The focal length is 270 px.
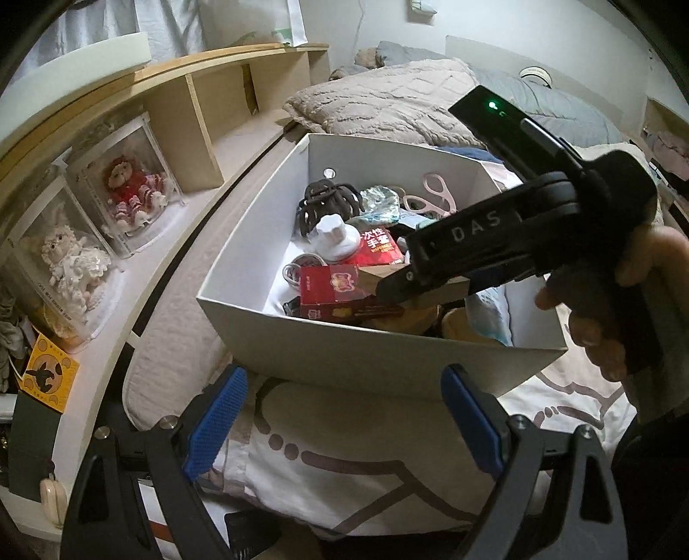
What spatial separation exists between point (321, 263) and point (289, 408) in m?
0.143

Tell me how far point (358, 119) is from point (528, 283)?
500mm

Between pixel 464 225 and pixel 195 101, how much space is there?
1.574 ft

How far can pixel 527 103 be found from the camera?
24.54 inches

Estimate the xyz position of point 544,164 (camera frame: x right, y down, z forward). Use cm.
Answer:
(9.1, -5.9, 8.2)

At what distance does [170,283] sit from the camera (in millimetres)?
344

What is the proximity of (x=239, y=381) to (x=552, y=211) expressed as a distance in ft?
0.462

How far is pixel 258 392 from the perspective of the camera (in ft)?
0.721

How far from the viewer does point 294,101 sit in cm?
59.7

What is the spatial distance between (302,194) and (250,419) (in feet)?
0.986

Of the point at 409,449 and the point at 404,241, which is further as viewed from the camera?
the point at 404,241

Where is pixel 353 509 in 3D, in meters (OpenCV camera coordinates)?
(0.009, 0.168, 0.158)

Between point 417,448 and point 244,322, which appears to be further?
point 417,448

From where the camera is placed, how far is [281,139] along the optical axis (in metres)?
0.662

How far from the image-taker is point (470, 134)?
0.605m

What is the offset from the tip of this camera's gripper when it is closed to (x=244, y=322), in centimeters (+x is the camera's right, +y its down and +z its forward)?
(-5.9, -1.8, 2.4)

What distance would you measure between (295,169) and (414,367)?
0.271m

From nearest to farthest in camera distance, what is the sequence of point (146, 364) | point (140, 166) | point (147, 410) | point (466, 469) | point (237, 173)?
point (466, 469) < point (147, 410) < point (146, 364) < point (140, 166) < point (237, 173)

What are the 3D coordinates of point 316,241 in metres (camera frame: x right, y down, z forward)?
(-0.028, -0.060, 0.287)

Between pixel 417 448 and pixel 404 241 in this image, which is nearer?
pixel 417 448

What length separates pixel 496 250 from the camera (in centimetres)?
9.4

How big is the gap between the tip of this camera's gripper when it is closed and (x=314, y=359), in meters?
0.055

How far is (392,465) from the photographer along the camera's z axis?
0.587 feet

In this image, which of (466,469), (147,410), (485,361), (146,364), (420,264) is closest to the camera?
(420,264)

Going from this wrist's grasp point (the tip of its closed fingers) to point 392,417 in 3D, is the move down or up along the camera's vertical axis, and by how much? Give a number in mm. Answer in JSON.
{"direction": "down", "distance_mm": 70}

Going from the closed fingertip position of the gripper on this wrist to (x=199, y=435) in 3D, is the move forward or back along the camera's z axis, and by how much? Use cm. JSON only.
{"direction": "back", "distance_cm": 6.4}

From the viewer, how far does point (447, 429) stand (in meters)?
0.199
